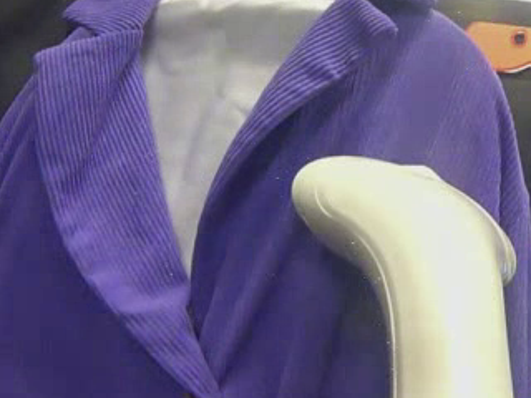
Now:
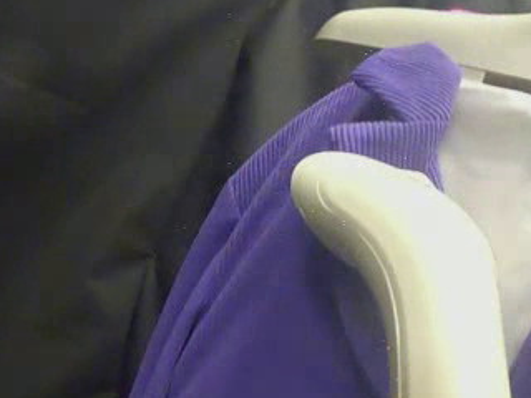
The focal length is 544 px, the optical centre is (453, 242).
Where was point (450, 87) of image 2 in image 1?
[149, 4]
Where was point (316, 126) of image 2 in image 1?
[42, 67]
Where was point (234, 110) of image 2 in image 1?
hidden
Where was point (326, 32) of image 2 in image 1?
out of view
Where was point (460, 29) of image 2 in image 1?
out of view
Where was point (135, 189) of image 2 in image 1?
out of view
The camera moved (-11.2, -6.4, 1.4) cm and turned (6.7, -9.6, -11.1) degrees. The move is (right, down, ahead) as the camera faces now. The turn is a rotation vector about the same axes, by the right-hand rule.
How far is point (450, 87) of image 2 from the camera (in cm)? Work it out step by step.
Match in image 1: (149, 4)
Lens distortion: too large to triangulate
Depth by eye ≈ 31.4 cm
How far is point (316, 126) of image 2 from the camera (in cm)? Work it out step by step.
Match in image 1: (42, 67)
Lens distortion: too large to triangulate
Depth by eye ≈ 30.1 cm
